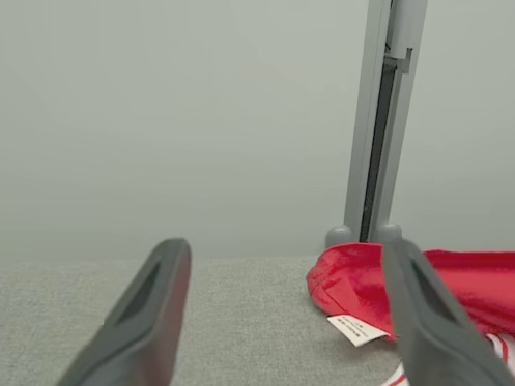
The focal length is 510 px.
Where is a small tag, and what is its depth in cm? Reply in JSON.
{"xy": [360, 333], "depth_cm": 29.6}
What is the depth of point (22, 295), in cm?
36.2
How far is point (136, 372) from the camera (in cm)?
7.4
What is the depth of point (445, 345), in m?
0.078
